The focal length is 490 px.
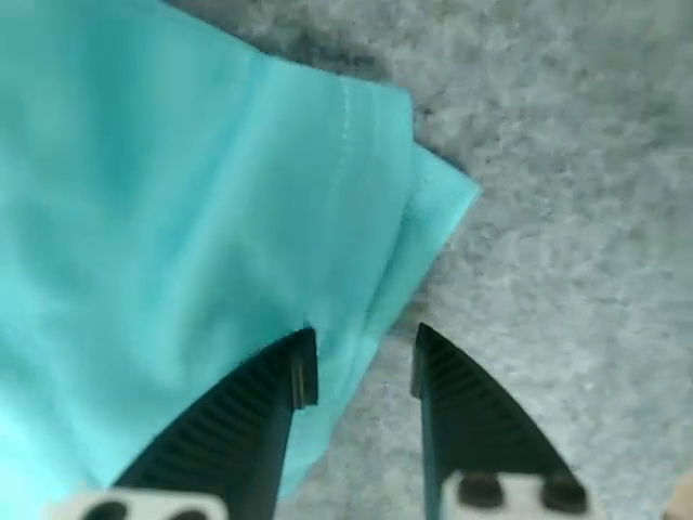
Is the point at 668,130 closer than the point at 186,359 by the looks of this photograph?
Yes

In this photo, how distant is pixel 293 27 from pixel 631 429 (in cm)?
14.0

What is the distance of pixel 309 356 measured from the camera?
11.9 centimetres

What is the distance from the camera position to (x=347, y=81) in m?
0.097

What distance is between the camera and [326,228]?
0.109 metres

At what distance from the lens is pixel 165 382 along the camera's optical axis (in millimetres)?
127

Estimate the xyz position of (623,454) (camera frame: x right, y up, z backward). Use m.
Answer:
(0.083, -0.058, -0.147)

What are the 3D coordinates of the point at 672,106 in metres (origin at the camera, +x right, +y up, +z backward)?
(0.068, 0.032, -0.101)

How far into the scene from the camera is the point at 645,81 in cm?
9.8

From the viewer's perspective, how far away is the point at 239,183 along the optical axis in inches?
4.06

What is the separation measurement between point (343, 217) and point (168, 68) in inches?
1.79

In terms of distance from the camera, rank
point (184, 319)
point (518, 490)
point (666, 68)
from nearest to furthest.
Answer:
point (518, 490) < point (666, 68) < point (184, 319)

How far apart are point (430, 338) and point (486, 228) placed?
3.0 centimetres

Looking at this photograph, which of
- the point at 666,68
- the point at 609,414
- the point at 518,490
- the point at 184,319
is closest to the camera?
the point at 518,490

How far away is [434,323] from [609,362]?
0.164 feet

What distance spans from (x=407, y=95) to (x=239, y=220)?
4.4 cm

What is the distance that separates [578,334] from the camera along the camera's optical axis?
12.6cm

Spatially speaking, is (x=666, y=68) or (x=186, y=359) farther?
(x=186, y=359)

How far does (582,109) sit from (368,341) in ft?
0.232

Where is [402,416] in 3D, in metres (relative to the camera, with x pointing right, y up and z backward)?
(0.016, -0.043, -0.136)

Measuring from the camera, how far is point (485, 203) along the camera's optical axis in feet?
0.354

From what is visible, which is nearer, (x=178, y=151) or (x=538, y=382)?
(x=178, y=151)

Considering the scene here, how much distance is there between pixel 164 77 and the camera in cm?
9.6
